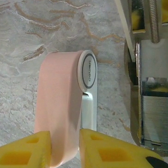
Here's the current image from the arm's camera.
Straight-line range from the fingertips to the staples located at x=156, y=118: 46 mm.
